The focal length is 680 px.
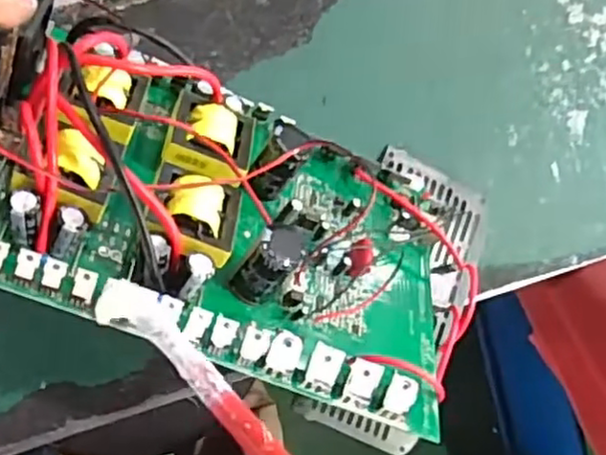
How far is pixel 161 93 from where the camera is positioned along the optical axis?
41.5cm

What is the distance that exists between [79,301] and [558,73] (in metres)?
0.371

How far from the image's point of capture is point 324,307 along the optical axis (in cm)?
38.4

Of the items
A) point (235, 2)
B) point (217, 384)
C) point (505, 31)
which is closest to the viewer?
point (217, 384)

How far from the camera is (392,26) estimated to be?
471mm

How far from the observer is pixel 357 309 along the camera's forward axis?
15.44 inches

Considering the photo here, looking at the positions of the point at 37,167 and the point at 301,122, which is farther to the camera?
the point at 301,122

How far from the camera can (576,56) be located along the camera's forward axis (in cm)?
51.3

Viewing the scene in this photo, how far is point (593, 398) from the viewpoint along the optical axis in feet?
3.580

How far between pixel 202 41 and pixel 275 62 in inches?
1.99

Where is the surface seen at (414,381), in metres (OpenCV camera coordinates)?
(0.054, 0.078, 0.362)

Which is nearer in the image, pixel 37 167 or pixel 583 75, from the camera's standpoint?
pixel 37 167

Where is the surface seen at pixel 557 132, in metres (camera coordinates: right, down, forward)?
(0.175, -0.067, 0.518)

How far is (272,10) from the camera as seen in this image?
445 mm

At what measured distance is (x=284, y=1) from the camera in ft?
1.463

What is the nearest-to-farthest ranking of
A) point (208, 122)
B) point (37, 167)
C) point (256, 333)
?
point (37, 167) < point (256, 333) < point (208, 122)

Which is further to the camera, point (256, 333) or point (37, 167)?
point (256, 333)

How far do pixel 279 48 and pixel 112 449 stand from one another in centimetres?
53.6

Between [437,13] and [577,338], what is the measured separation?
29.79 inches

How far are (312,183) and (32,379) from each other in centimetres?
22.4

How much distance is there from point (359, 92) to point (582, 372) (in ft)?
2.558

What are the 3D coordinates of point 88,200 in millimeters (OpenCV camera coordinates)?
(-102, -13, 313)

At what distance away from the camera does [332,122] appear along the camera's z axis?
1.533ft
